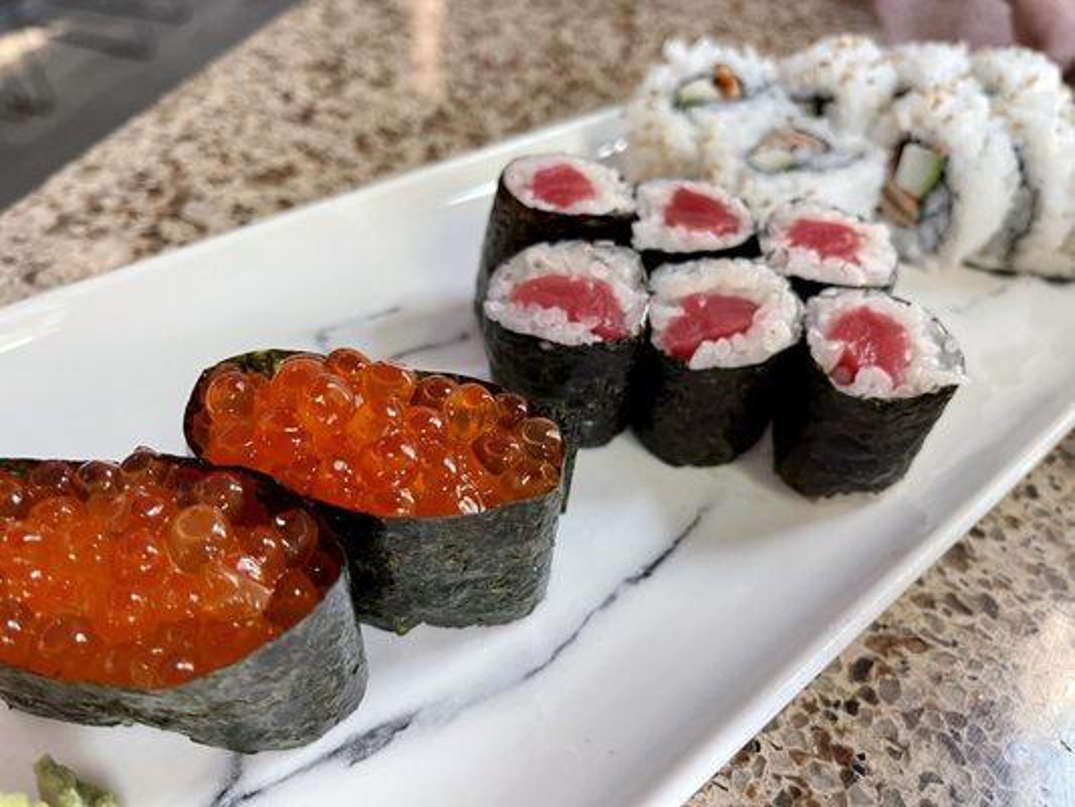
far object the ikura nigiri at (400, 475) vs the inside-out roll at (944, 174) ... The inside-out roll
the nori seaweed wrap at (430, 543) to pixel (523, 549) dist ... 1.4 cm
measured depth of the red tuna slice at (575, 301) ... 23.4 cm
